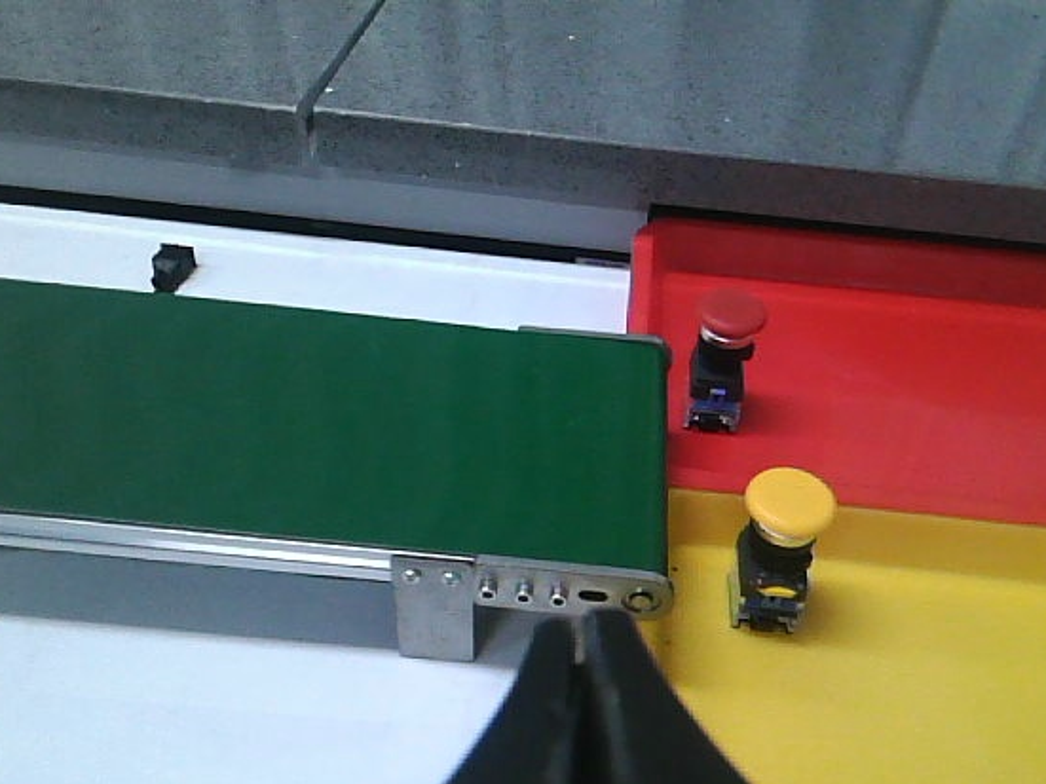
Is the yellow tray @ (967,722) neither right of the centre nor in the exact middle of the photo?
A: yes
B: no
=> B
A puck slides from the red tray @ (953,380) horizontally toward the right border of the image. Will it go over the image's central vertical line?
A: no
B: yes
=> A
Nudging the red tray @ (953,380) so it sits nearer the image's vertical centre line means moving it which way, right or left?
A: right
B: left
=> B
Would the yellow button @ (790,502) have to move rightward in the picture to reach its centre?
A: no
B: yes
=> A
